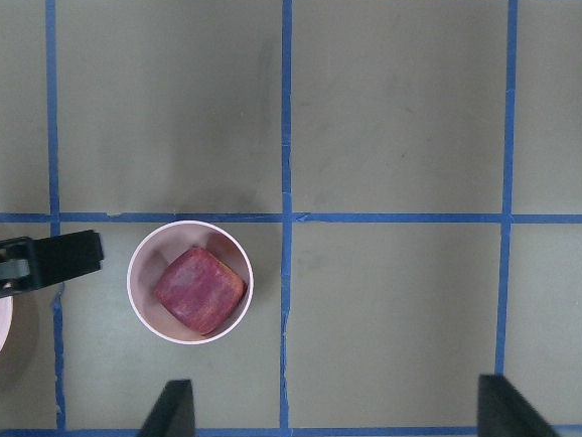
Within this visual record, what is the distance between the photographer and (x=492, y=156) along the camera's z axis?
497 millimetres

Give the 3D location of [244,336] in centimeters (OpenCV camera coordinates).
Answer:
(-5.1, 12.9, 51.1)

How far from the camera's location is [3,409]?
0.51 meters

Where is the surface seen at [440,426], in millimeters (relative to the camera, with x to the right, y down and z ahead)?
(168, 234, 521)

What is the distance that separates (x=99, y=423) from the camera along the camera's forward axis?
1.693ft

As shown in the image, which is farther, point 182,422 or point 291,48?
point 291,48

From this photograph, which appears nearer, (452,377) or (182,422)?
(182,422)

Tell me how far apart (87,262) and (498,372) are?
0.45m

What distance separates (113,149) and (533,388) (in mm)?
528

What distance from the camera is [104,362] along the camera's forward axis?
51.1cm

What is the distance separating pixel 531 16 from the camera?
485mm

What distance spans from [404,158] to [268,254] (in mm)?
177

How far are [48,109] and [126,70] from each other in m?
0.09

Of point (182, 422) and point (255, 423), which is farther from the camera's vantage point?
point (255, 423)

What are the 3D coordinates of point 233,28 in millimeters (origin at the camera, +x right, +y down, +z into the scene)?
(-59, -195, 482)

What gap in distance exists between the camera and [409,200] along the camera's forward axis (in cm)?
50.0

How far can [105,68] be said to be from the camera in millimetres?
484

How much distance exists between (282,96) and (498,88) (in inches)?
9.00

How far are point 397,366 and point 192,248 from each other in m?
0.26

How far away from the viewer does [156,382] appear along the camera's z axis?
514mm

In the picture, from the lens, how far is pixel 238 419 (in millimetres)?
518
